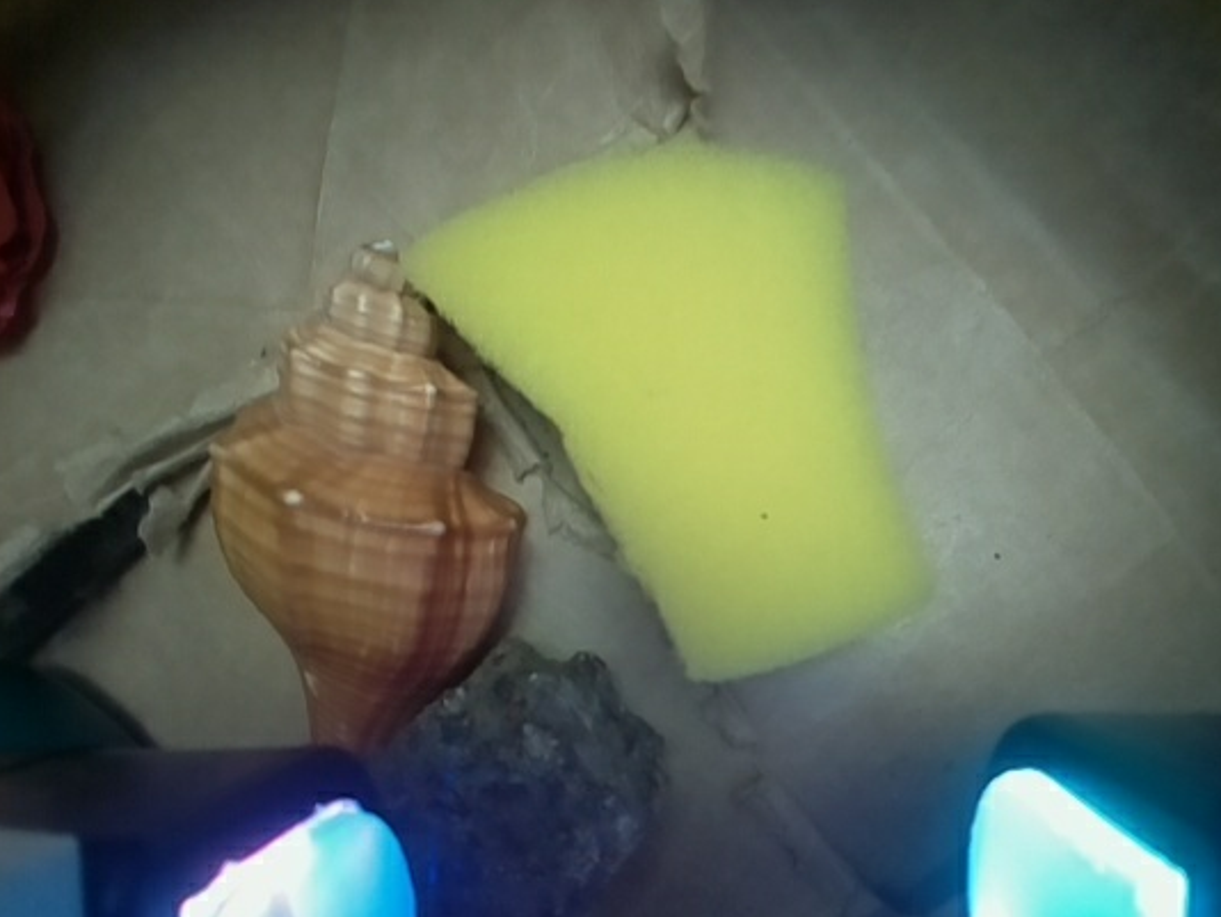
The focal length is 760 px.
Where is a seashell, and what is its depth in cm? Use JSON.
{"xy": [360, 533], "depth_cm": 7.6}
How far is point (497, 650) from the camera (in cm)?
9.1
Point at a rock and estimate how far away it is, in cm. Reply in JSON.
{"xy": [517, 790], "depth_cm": 8.0}
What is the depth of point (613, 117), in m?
0.098
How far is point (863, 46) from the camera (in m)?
0.099
